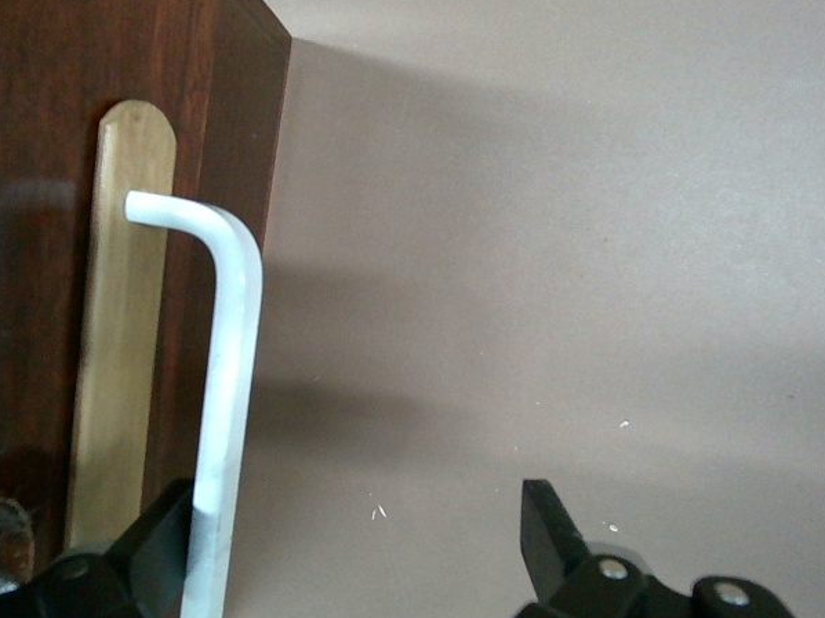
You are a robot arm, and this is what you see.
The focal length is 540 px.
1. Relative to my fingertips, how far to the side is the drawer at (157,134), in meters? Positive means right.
-0.057
